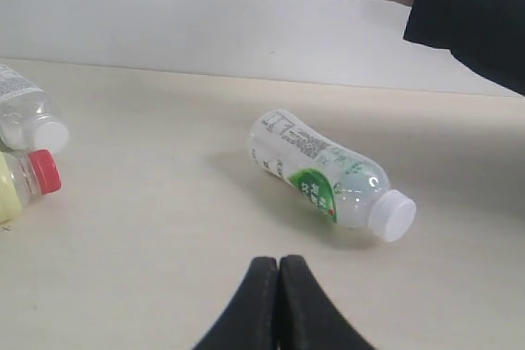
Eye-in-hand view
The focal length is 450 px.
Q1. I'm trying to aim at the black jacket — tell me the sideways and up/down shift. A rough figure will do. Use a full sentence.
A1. Before approaching the black jacket, the arm must first move 20 cm right and 6 cm up.

